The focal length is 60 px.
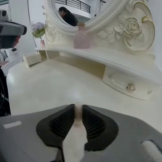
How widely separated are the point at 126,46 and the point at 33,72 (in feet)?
1.471

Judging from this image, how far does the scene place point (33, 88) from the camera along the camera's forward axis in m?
0.194

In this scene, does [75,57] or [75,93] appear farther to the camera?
[75,57]

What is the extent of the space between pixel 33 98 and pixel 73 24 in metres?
0.406

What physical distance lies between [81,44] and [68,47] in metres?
0.074

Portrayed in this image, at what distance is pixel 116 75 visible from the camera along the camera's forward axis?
158 mm

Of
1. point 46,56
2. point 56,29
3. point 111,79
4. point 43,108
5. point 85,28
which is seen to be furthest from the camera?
point 46,56

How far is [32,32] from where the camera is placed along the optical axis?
32.0cm

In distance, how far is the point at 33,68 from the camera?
306 mm

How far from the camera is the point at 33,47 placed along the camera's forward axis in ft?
2.286

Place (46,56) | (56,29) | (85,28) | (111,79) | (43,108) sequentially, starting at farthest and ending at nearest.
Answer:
1. (46,56)
2. (56,29)
3. (85,28)
4. (111,79)
5. (43,108)

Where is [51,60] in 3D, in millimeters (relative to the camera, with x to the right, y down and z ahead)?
(-205, -142, 378)

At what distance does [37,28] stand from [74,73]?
457mm

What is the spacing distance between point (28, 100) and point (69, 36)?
0.360 meters

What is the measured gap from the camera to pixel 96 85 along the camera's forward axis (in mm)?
204

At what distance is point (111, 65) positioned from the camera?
148 millimetres

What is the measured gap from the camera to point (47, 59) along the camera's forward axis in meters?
0.396

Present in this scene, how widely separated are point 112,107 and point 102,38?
0.845 ft

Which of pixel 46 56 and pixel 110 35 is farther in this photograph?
pixel 46 56

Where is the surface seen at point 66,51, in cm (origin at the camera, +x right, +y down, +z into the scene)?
(-6.0, -12.3, 22.8)

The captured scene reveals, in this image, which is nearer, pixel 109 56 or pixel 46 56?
pixel 109 56

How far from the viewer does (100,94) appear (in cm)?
17.8

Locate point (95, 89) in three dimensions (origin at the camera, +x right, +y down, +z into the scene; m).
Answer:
(0.047, 0.027, 0.193)
